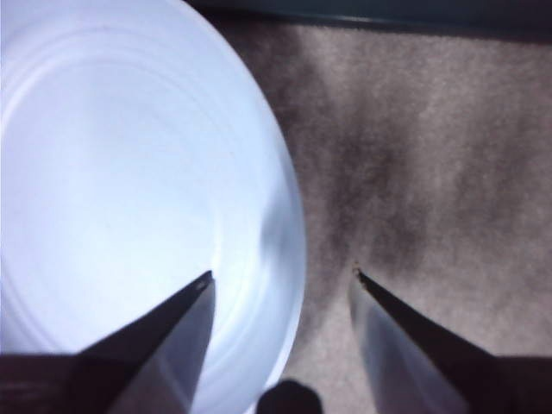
<question>Depth of the spot at pixel (92, 116) from the viewer?</question>
<answer>160 millimeters</answer>
<question>Roughly how far is the spot at pixel (320, 304) from the spot at pixel (66, 247) in the actual scene?</question>
<answer>115 millimeters</answer>
<question>Is it the case that the spot at pixel (399, 72) lies farther from the camera than the spot at pixel (66, 247)? (Y/N)</question>
<answer>N</answer>
<question>Please report the distance between the lens and the spot at pixel (364, 322).</question>
<answer>115 millimeters</answer>
<question>Which has the larger depth value, the spot at pixel (320, 304) or the spot at pixel (51, 298)?</question>
<answer>the spot at pixel (51, 298)</answer>
